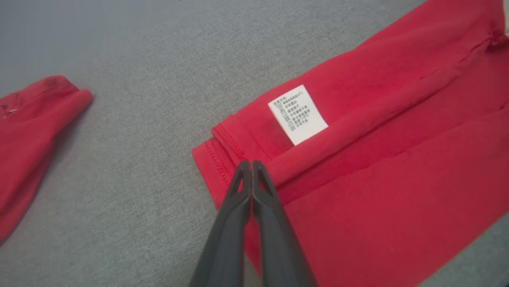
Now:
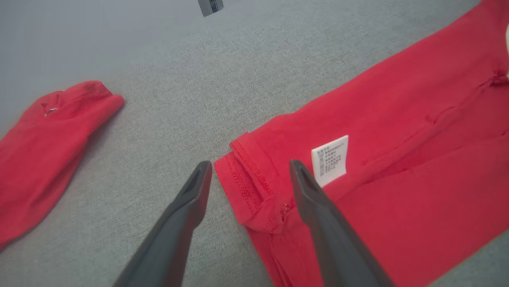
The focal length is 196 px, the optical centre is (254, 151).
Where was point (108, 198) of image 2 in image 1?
[79, 205]
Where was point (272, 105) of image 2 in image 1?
[256, 90]
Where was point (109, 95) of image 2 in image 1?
[74, 90]
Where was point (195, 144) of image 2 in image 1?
[173, 139]
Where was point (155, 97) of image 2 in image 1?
[126, 90]
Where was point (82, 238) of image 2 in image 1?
[54, 251]
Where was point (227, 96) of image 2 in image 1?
[205, 83]
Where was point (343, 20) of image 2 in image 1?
out of view
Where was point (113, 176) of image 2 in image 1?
[84, 180]
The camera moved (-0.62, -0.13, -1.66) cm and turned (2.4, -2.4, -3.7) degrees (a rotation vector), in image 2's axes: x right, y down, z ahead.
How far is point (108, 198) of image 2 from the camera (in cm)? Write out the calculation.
In image 1: (79, 205)
Lens distortion: too large to triangulate
Depth by eye: about 17.8 cm
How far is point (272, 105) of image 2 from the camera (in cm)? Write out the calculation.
In image 1: (256, 90)
Lens distortion: small
With the camera's turn undone = (256, 90) rotated by (-2.4, 2.4, 3.7) degrees = (268, 99)
Disparity in y = 99 - 105 = -6 px, too small to triangulate
Depth by eye: about 19.3 cm
